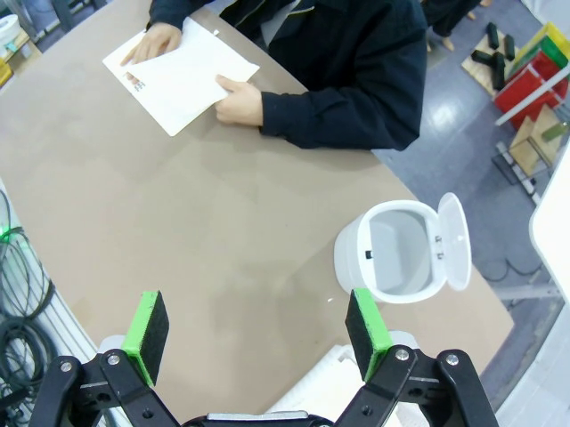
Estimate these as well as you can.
1. What distance is the surface at <443, 38> from the camera at? Give it in m.
approx. 1.713 m
2. does the camera sit more than 0.23 m from the surface at <182, 255>
(yes/no)
yes
3. Which of the surface at <65, 17> and the surface at <23, 236> is the camera farther from?
the surface at <65, 17>
4. Tell me how far into the scene the surface at <175, 255> sits, measured from the camera. Give it in m.
approx. 0.504 m
5. I want to know how far the surface at <205, 334> is from the camera. Give it in m.
approx. 0.483 m
